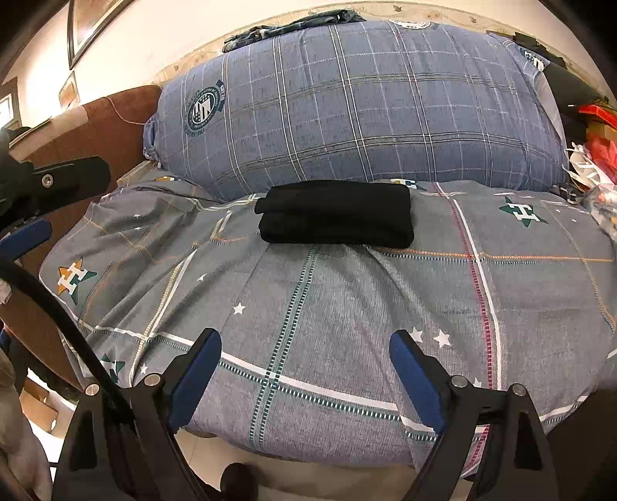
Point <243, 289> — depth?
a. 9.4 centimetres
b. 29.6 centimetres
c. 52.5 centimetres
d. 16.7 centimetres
b.

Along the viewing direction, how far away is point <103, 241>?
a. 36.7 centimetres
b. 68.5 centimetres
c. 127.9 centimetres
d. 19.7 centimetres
a.

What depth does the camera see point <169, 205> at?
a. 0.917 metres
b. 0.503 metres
b.

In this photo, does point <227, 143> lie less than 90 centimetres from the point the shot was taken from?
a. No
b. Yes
b.

